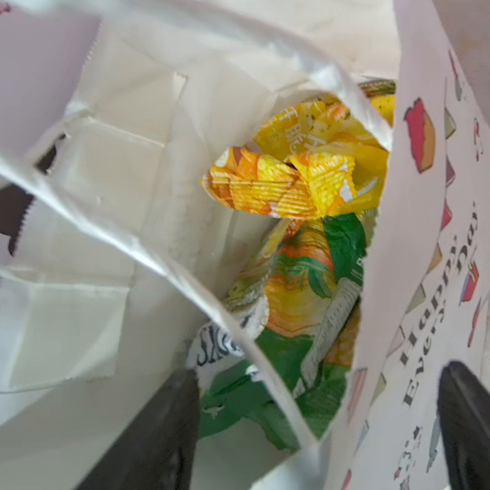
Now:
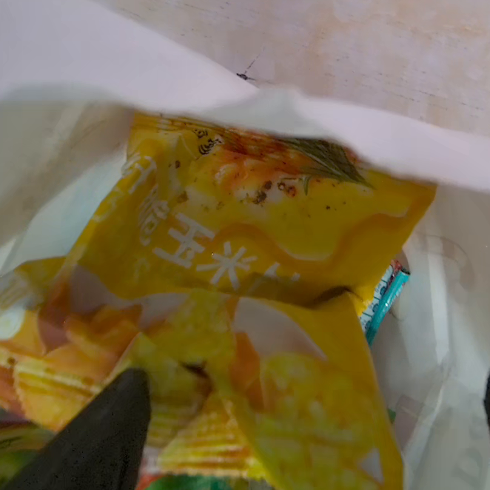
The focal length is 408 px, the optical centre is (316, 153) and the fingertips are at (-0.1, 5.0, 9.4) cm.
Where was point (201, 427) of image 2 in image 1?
[294, 195]
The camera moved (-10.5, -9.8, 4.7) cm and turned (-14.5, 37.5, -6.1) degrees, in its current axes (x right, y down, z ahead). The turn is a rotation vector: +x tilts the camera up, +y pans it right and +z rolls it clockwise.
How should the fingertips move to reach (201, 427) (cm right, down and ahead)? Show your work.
In image 1: (294, 195)
Lens distortion: small
Corrected for the turn = (294, 195) rotated by (14.5, -37.5, 6.1) degrees = (-36, 62)
Parallax in y = 62 - 427 = -365 px
Pixels from centre = 62 - 153 = -91 px
Depth = (focal length * move down - pixels from centre * move ahead) / parallax = (408 * (-9.8) - (-91) * 4.7) / (-365) = (-3998.4 - (-427.7)) / (-365) = -3570.7 / (-365) = 9.8 cm
Right of the camera: about -2.8 cm
Down from the camera: about 6.2 cm
From the fingertips = (right, down, depth) - fingertips = (-2.8, 6.2, 9.8) - (-0.1, 5.0, 9.4) = (-2.7, 1.2, 0.4) cm
Between the fingers? maybe
